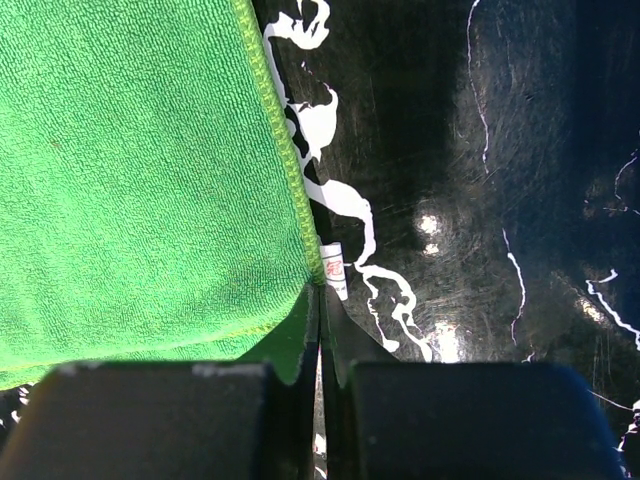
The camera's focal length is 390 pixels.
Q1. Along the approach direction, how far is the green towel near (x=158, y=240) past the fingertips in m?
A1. 0.018 m.

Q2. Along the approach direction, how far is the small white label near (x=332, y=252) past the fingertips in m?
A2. 0.014 m.

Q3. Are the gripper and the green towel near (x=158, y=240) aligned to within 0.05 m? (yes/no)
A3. No.

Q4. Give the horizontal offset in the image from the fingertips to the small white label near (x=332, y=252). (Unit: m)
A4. Right 0.005 m.

